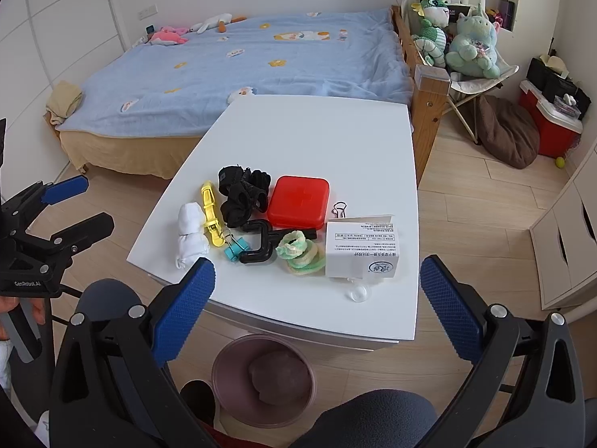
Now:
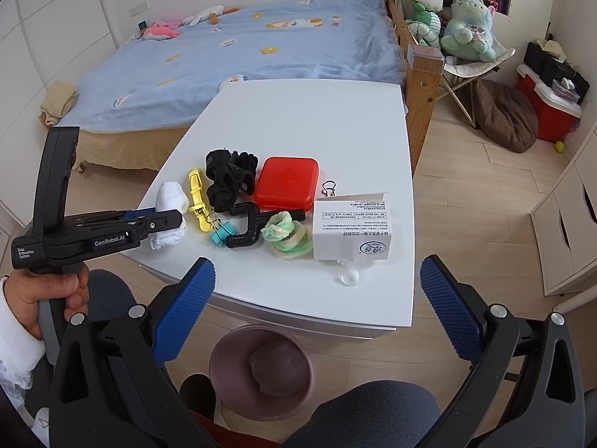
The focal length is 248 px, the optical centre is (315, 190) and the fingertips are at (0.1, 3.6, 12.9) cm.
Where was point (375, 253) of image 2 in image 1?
[382, 272]
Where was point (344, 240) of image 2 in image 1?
[355, 260]
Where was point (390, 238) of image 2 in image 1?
[397, 259]
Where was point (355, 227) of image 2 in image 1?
[365, 248]
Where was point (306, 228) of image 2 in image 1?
[318, 247]
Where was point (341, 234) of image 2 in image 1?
[352, 254]
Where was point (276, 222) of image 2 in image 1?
[290, 241]
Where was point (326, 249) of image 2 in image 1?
[338, 267]
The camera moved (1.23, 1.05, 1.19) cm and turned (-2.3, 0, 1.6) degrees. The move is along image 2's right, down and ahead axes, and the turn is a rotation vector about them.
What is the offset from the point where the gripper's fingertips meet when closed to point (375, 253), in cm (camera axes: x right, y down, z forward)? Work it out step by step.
Match in image 1: (382, 272)
Lens distortion: small
Corrected for the turn = (382, 272) rotated by (2.3, 0, -1.6) degrees = (383, 259)
Shift in x = 383 - 375 = 8 px, too small to triangulate
Estimated depth ≈ 19.9 cm
Right of the camera ≈ 5.0 cm
Down from the camera ≈ 5.3 cm
From the fingertips = (right, down, depth) - fingertips = (5.0, 5.3, 19.9) - (0.1, 3.6, 12.9) = (4.9, 1.7, 7.0) cm
Would the fingertips close on that exact spot? no
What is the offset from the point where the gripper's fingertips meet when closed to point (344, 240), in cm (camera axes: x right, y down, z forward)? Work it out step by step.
Match in image 1: (355, 260)
Lens distortion: too large to triangulate
Estimated depth ≈ 19.5 cm
Right of the camera = (x - centre x) * depth / focal length = (344 - 315) * 19.5 / 248 = 2.3 cm
Down from the camera = (y - centre y) * depth / focal length = (240 - 190) * 19.5 / 248 = 3.9 cm
From the fingertips = (right, down, depth) - fingertips = (2.3, 3.9, 19.5) - (0.1, 3.6, 12.9) = (2.2, 0.3, 6.6) cm
Would the fingertips close on that exact spot? no
